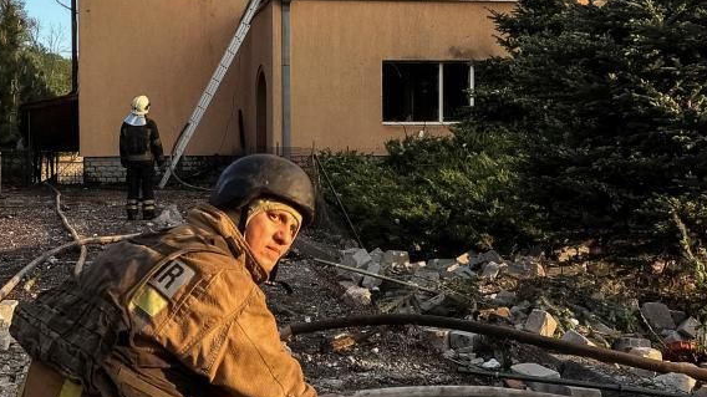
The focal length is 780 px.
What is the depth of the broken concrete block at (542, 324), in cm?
564.8
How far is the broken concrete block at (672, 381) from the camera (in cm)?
469.1
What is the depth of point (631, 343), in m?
5.711
